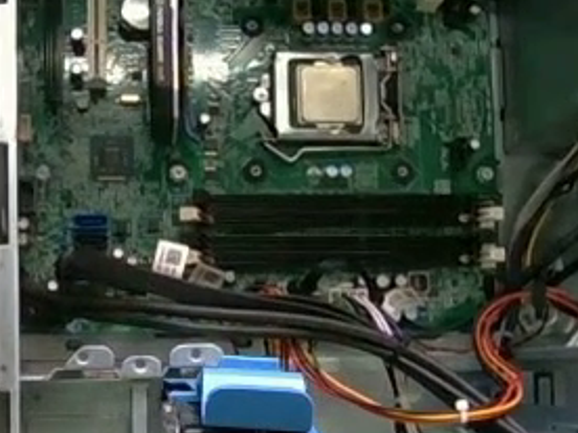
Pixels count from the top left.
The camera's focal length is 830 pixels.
Find out if point 160,65 is farther than 560 millimeters from the camera
True or false? false
Depth estimate for point 417,109, please. In mm, please. 447 millimeters
What's the z-distance of point 208,258 from the camera in mm? 404 millimeters
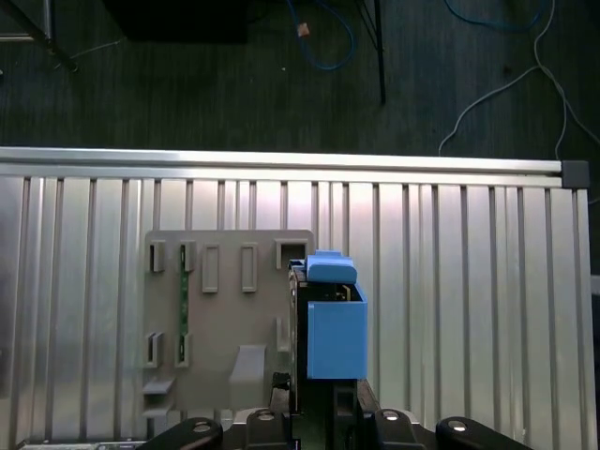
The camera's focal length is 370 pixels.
Find out if point 401,213 is farther than 300 millimeters from the camera
True or false? true
Depth estimate for point 337,392, please. In mm, please. 116 millimeters
What's the z-distance of point 171,60 from the camera in mm? 1307 millimeters
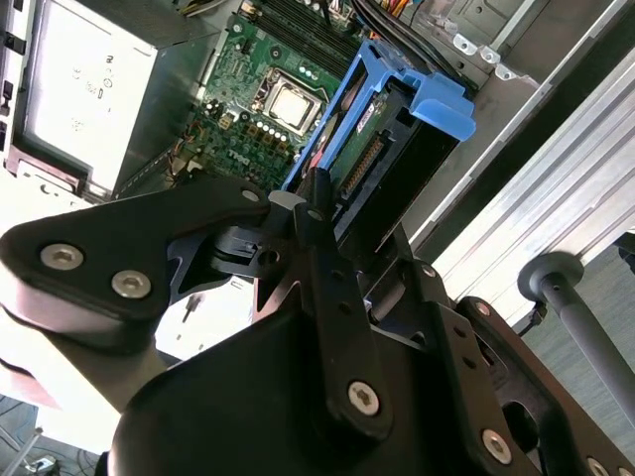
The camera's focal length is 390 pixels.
Find out if point 78,105 is farther than 440 millimeters from the camera
True or false? false
Depth estimate for point 327,78, please. In mm, please. 400 millimeters
What's the z-distance of point 129,274 from the camera in mm? 72 millimeters
